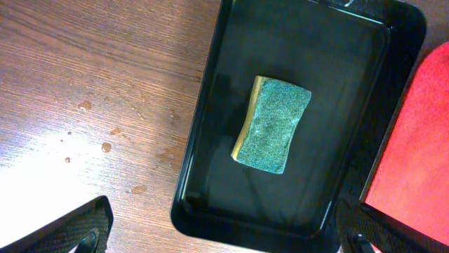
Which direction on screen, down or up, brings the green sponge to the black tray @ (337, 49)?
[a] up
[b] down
a
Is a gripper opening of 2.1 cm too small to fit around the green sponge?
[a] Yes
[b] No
a
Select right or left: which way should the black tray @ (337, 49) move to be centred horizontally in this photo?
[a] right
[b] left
b
